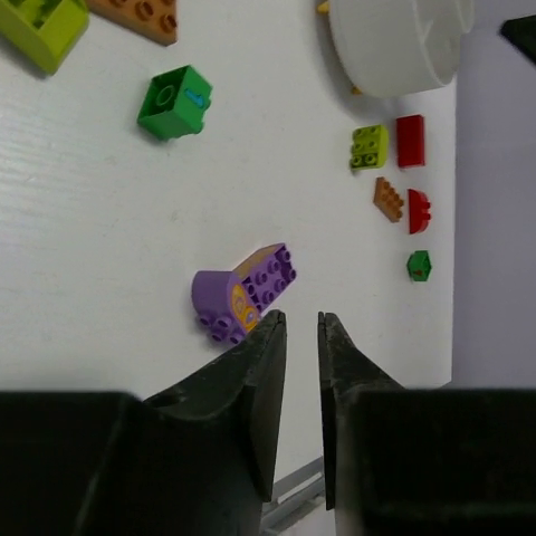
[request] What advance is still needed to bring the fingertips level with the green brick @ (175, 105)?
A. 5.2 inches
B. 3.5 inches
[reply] A. 5.2 inches
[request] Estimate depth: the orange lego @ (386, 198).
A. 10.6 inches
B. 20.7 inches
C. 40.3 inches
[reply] B. 20.7 inches
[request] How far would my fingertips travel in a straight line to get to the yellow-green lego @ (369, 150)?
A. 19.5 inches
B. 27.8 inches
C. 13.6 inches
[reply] C. 13.6 inches
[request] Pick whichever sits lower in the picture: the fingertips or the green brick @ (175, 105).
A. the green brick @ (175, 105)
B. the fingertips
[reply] B. the fingertips
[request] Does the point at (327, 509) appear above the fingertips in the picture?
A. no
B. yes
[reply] A. no
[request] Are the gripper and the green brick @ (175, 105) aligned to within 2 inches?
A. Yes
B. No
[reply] B. No
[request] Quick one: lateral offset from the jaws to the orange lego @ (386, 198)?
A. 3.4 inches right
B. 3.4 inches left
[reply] A. 3.4 inches right
